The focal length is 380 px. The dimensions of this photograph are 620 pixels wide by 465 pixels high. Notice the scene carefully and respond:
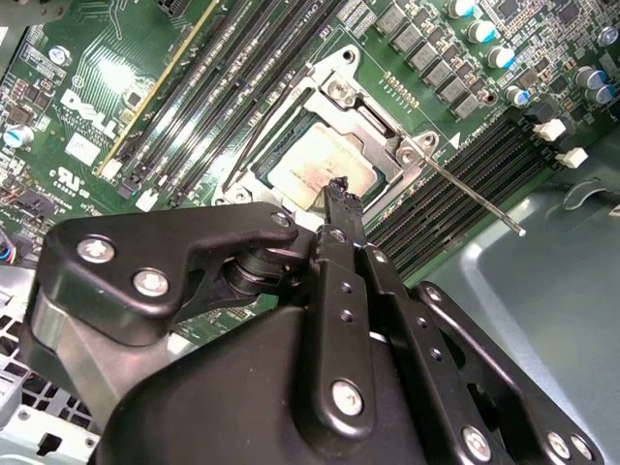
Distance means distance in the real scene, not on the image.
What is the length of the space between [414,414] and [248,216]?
65 millimetres

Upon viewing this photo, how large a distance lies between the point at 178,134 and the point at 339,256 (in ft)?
0.353

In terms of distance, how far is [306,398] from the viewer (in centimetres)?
6.4

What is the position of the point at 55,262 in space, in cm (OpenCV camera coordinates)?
(-4.4, 0.5, 6.5)

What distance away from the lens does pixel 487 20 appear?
0.154 meters

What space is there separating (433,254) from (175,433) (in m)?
0.188

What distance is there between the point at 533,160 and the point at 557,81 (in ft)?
0.120

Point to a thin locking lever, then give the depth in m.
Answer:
(475, 199), 0.197 m

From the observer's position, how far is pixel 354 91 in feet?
0.554

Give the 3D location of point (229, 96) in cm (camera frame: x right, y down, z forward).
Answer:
(-3.6, -6.0, 17.1)

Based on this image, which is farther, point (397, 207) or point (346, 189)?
point (397, 207)

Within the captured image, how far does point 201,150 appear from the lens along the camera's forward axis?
0.602ft

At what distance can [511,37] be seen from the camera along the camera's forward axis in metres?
0.164

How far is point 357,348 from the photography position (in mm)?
77

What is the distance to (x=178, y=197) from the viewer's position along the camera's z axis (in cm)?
19.6

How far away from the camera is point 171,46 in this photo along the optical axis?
0.162 m

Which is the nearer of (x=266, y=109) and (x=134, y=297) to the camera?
(x=134, y=297)

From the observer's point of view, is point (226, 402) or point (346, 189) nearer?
point (226, 402)
